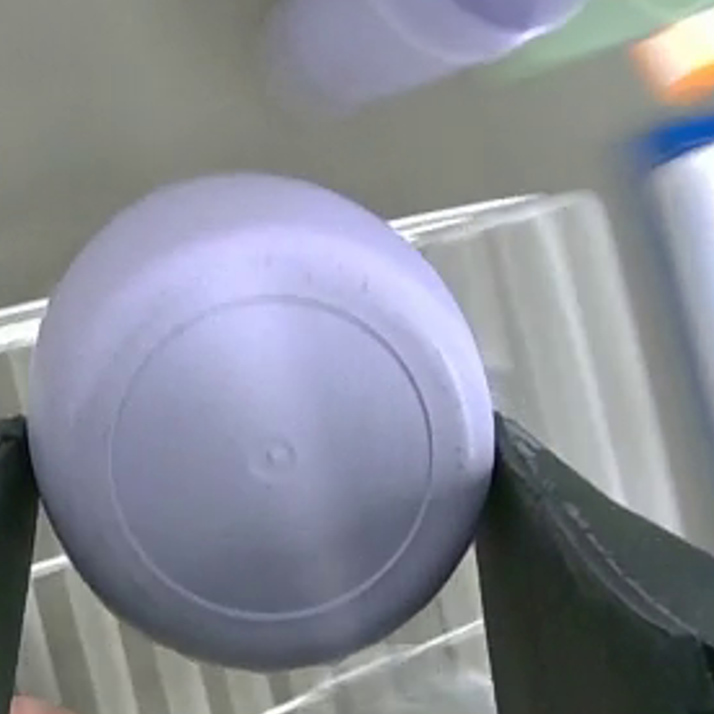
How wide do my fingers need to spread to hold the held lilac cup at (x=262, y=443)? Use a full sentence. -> Edge to edge, the held lilac cup at (x=262, y=443) spans 57 millimeters.
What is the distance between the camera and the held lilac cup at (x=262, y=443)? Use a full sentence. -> The distance from the camera to the held lilac cup at (x=262, y=443) is 122 millimeters.
